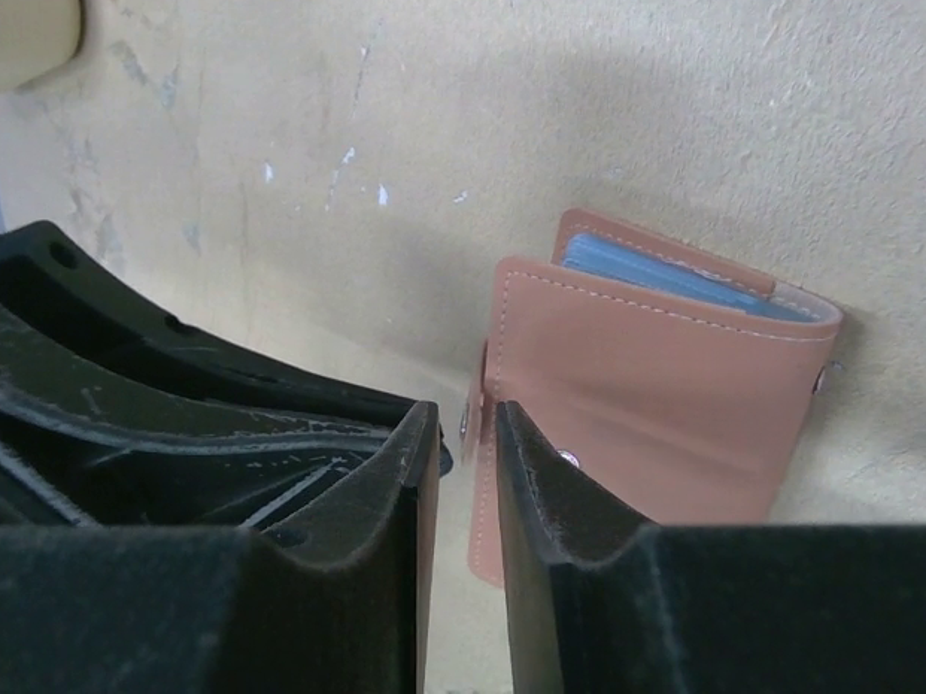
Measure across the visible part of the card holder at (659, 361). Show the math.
Real span ~ 8.0 cm
Edge pixels: (479, 373), (778, 483)
Apparent span = sqrt((778 - 479)**2 + (483 - 373)**2) = 319 px
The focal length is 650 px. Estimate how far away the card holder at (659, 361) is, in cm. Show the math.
Depth = focal length * real span / apparent span = 650 * 8.0 / 319 = 16.3 cm
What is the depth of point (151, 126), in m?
0.330
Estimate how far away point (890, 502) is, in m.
0.148
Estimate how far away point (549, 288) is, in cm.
15.8
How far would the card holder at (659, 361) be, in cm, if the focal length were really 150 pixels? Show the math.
Depth = focal length * real span / apparent span = 150 * 8.0 / 319 = 3.8 cm
